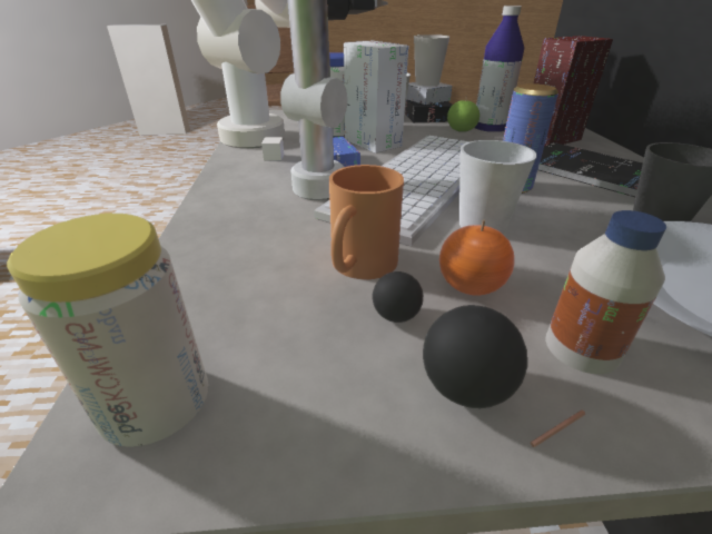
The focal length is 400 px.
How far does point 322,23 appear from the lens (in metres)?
0.44

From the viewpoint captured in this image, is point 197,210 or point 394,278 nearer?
point 394,278

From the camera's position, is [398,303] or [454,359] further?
[398,303]

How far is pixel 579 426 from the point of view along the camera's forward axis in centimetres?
26.2

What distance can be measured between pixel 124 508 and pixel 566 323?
0.997ft

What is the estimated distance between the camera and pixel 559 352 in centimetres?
30.7

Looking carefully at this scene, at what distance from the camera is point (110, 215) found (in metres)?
0.23

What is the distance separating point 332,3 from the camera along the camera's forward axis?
882 mm

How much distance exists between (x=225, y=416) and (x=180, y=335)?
70mm

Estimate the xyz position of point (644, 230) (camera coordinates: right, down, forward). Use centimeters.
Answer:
(17.6, -2.2, 24.5)

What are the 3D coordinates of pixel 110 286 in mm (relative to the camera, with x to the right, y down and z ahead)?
(-115, 9, 189)

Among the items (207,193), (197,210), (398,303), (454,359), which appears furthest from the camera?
(207,193)

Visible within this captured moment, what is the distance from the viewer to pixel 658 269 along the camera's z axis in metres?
0.26

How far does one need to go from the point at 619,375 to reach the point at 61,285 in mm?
352

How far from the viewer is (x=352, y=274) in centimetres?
39.4

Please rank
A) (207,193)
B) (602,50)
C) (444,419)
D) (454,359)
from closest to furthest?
(454,359), (444,419), (207,193), (602,50)

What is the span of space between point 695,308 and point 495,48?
1.907ft

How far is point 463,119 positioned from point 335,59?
0.869 feet

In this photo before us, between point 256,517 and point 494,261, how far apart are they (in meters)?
0.25

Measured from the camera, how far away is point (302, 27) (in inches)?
17.30

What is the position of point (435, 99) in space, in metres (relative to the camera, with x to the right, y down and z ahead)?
(0.170, -0.359, 0.864)

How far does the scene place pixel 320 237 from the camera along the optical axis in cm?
46.2

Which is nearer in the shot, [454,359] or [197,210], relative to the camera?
[454,359]
